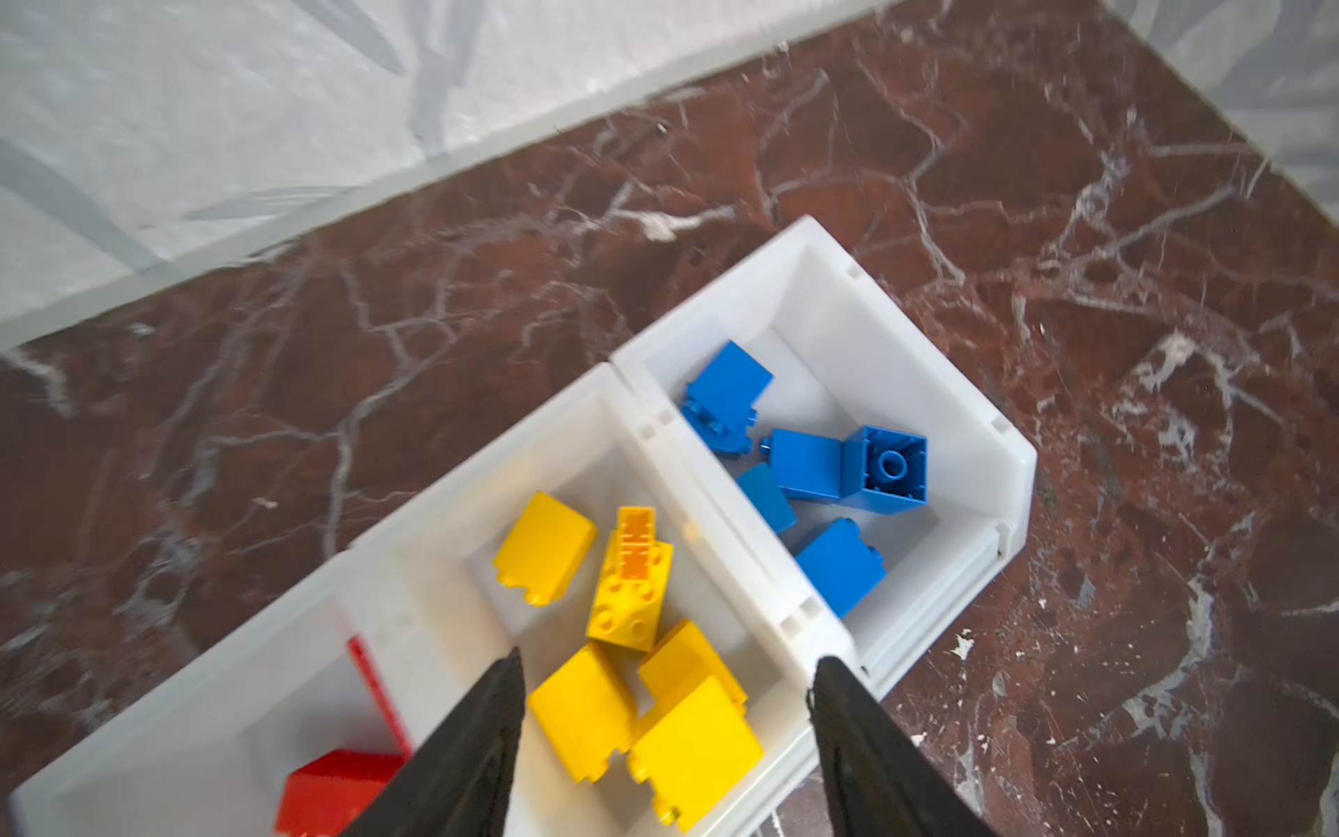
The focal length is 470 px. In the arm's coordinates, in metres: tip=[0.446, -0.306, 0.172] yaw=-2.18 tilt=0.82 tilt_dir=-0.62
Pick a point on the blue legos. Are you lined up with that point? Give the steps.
Blue legos: at (884, 471)
Where the gripper would land if it went straight down: (658, 639)
Offset right in the image: about 0.109 m
Offset up in the image: about 0.070 m
Image right, in the arm's axes = (cos(yaw), sin(yaw)) = (cos(-2.18), sin(-2.18)) = (-0.572, -0.820)
Image up, in the arm's axes = (-sin(yaw), cos(yaw)) = (0.820, -0.572)
Move = offset right * image right + offset up * image up = 0.109 * (-0.572, -0.820) + 0.070 * (0.820, -0.572) = (-0.005, -0.129) m
New position = tip + move = (0.446, -0.306) + (-0.005, -0.129) = (0.441, -0.435) m
Length of the move = sqrt((-0.005)^2 + (-0.129)^2) = 0.129 m
Lined up (within 0.02 m)? 0.129 >= 0.02, so no
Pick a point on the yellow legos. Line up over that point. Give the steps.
Yellow legos: at (546, 546)
Where the gripper would land if it went straight down: (658, 639)
Offset right in the image: about -0.053 m
Offset up in the image: about 0.040 m
Image right, in the arm's axes = (cos(yaw), sin(yaw)) = (cos(-2.18), sin(-2.18)) = (-0.572, -0.820)
Image up, in the arm's axes = (-sin(yaw), cos(yaw)) = (0.820, -0.572)
Move = offset right * image right + offset up * image up = -0.053 * (-0.572, -0.820) + 0.040 * (0.820, -0.572) = (0.063, 0.021) m
New position = tip + move = (0.446, -0.306) + (0.063, 0.021) = (0.509, -0.285) m
Length of the move = sqrt(0.063^2 + 0.021^2) = 0.066 m
Lined up before the move (within 0.02 m)? 0.066 >= 0.02, so no
